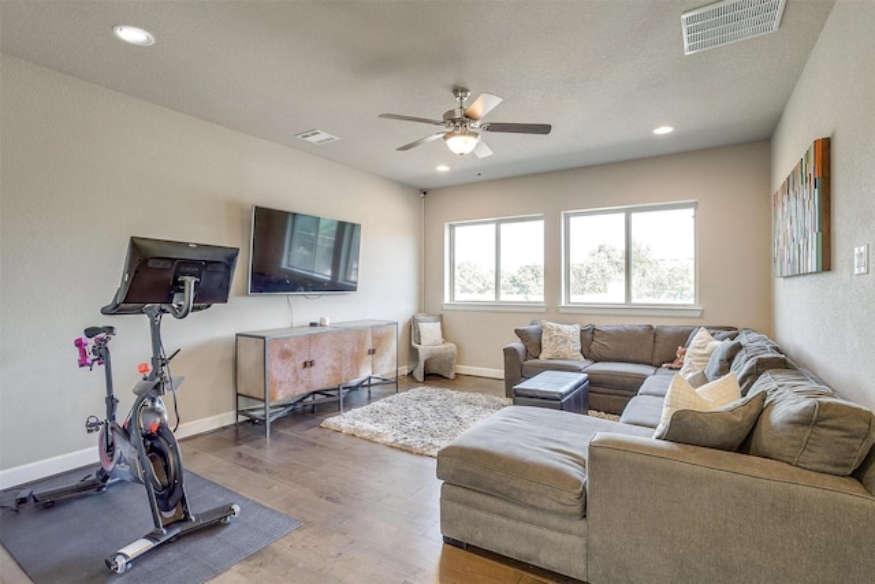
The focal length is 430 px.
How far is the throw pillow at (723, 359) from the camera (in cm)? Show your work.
Opposite edges: (732, 339), (709, 381)
Physical size ≈ 32.2 cm
Apparent size = √((732 - 709)² + (381 - 339)²) = 48 px
Distance from the camera = focal length · physical size / apparent size = 430 · 32.2 / 48 = 288.5 cm
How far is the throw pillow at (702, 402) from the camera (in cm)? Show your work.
Opposite edges: (654, 433), (740, 393)
Physical size ≈ 42.3 cm
Apparent size = √((740 - 654)² + (433 - 393)²) = 95 px
Distance from the camera = focal length · physical size / apparent size = 430 · 42.3 / 95 = 191.5 cm
